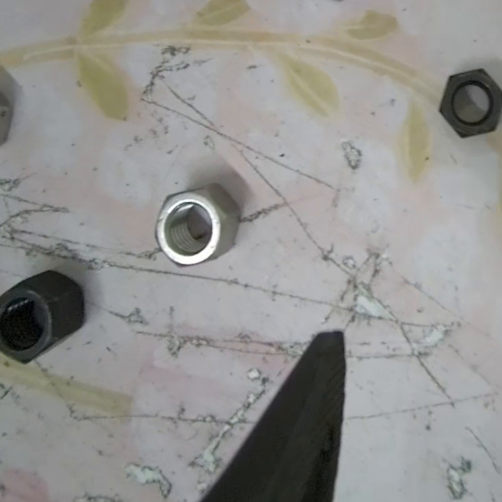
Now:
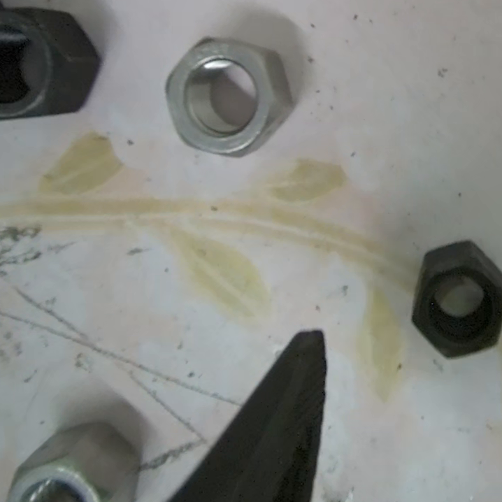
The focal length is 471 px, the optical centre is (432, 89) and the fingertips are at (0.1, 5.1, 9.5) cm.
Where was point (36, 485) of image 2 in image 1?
[179, 205]
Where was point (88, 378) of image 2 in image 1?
[211, 153]
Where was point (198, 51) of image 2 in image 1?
out of view
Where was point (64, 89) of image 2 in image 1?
out of view
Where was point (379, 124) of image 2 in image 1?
out of view
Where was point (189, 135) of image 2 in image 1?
out of view
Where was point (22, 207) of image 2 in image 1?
[180, 33]
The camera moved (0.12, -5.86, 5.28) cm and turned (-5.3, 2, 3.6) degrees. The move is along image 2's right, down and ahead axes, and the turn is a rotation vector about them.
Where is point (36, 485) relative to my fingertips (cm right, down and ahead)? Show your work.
In image 1: (179, 205)
Lens distortion: small
With the camera's turn undone = (179, 205) rotated by (5.3, -2, -3.6) degrees = (169, 178)
Shift in y = 178 - 485 = -307 px
Pixels from centre = 178 - 89 = 89 px
Depth = (focal length * move down - pixels from centre * move ahead) / shift = (471 * (-5.86) - 89 * 5.28) / (-307) = (-2760.06 - 469.92) / (-307) = -3229.98 / (-307) = 10.5 cm
Right of the camera ≈ -8.9 cm
Down from the camera ≈ 8.3 cm
From the fingertips = (right, down, depth) - fingertips = (-8.9, 8.3, 10.5) - (0.1, 5.1, 9.5) = (-9.0, 3.2, 1.0) cm
Between the fingers? no
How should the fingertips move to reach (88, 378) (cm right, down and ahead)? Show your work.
In image 1: (211, 153)
Lens distortion: small
With the camera's turn undone = (211, 153) rotated by (5.3, -2, -3.6) degrees = (196, 124)
Shift in y = 124 - 378 = -254 px
Pixels from centre = 124 - 89 = 35 px
Depth = (focal length * move down - pixels from centre * move ahead) / shift = (471 * (-5.86) - 35 * 5.28) / (-254) = (-2760.06 - 184.8) / (-254) = -2944.86 / (-254) = 11.6 cm
Right of the camera ≈ -8.5 cm
Down from the camera ≈ 6.7 cm
From the fingertips = (right, down, depth) - fingertips = (-8.5, 6.7, 11.6) - (0.1, 5.1, 9.5) = (-8.6, 1.6, 2.1) cm
Between the fingers? no
